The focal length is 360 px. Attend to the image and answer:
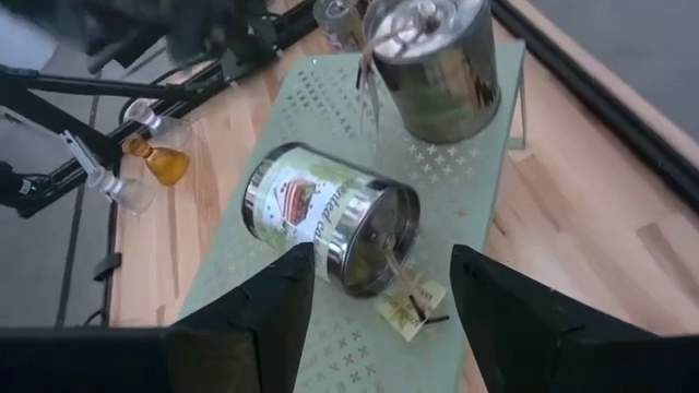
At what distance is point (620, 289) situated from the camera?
0.307m

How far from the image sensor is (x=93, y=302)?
0.588m

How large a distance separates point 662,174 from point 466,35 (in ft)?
0.886

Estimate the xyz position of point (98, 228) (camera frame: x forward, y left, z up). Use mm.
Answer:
(695, 496, -61)

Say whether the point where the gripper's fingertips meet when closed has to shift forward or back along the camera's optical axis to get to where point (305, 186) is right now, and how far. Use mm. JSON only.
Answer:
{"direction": "forward", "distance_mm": 102}

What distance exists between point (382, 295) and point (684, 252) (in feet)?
0.896

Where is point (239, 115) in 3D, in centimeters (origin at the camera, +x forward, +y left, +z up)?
(63.7, 19.7, 14.9)

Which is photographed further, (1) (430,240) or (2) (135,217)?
(2) (135,217)

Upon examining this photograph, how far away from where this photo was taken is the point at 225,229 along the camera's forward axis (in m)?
0.316

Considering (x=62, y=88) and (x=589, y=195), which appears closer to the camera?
(x=589, y=195)

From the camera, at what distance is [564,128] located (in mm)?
385

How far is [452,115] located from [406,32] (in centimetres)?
6.2

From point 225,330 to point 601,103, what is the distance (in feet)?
1.426

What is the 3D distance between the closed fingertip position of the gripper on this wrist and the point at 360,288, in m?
0.108

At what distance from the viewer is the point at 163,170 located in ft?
2.039

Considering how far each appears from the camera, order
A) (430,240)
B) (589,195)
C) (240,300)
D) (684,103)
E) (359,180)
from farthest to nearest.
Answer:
(684,103), (589,195), (430,240), (359,180), (240,300)

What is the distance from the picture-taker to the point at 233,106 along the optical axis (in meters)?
0.658

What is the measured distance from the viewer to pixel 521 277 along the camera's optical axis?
8.1cm

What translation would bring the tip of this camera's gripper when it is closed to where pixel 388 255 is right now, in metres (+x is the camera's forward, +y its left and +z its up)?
(0.110, -0.014, -0.018)

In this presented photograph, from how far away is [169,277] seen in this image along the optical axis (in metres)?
0.539

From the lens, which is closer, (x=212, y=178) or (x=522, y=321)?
(x=522, y=321)

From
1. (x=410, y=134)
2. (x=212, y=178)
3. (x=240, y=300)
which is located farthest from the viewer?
(x=212, y=178)

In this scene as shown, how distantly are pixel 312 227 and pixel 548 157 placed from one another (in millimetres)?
302

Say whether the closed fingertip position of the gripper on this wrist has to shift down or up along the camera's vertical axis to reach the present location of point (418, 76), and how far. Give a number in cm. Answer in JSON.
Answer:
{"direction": "up", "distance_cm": 8.8}

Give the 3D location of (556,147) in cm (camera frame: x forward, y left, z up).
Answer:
(37.9, -22.4, 5.4)

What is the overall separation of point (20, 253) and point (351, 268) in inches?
120.14

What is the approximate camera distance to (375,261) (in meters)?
0.213
